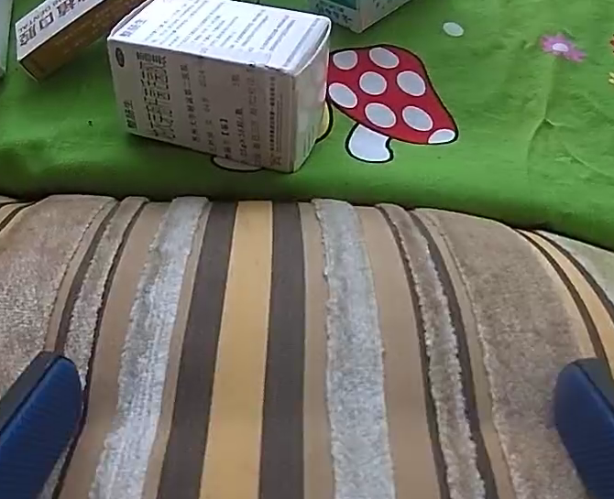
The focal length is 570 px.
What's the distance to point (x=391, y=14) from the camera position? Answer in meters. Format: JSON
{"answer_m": 0.242}
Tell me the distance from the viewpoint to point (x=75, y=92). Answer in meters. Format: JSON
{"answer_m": 0.211}
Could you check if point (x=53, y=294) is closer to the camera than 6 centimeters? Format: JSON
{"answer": false}
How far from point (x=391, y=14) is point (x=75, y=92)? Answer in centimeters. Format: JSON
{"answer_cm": 14.5}
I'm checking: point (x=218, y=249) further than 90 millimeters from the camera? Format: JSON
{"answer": true}
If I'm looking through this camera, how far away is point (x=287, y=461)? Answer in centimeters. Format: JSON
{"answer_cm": 9.9}
